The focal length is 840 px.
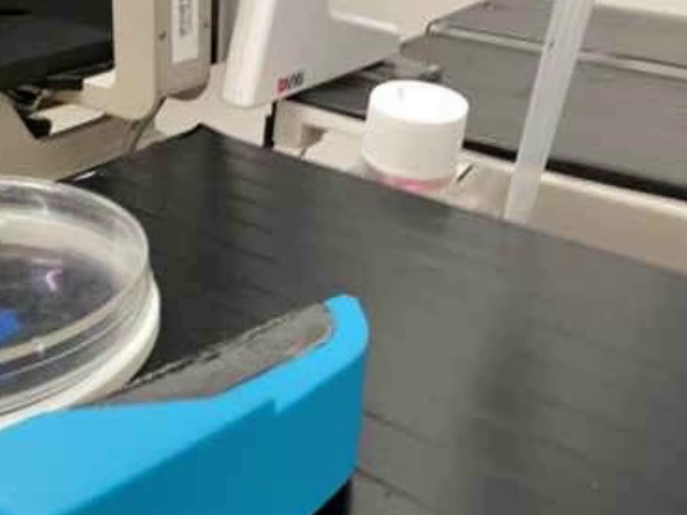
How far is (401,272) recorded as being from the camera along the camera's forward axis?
263mm

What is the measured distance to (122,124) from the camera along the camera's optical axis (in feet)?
1.273

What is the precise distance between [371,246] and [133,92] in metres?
0.144

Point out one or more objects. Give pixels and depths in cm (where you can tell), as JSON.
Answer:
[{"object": "clear petri dish", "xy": [57, 253]}, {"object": "white-capped bottle", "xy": [416, 133], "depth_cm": 31.7}]

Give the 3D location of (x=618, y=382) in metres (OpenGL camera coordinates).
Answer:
(0.070, -0.032, -0.218)

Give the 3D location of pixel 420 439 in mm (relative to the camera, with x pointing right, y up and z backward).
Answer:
(17, -40, -191)

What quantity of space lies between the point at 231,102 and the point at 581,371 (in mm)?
217

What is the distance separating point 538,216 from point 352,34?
146 mm

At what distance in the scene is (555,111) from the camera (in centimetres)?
31.5

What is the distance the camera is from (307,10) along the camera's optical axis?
39.3cm

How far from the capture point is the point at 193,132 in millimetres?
356

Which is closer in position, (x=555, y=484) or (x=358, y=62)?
(x=555, y=484)

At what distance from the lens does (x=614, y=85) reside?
0.504 meters

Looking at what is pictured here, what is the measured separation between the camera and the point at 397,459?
0.604ft

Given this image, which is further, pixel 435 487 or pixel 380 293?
pixel 380 293

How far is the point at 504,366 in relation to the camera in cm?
22.1

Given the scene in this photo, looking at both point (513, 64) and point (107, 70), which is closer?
point (107, 70)

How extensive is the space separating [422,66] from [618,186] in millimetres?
166
